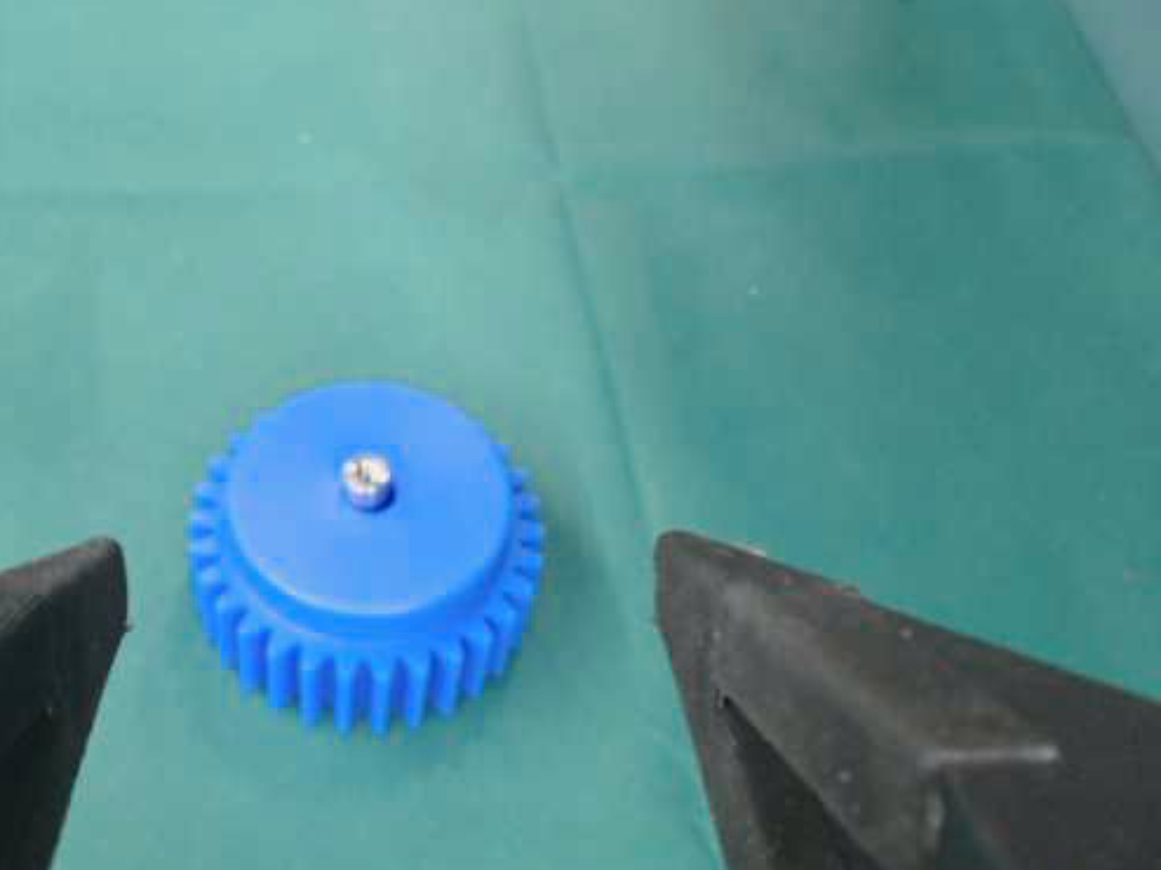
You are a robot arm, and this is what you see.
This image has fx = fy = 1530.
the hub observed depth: 38.6 cm
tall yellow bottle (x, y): Not in frame
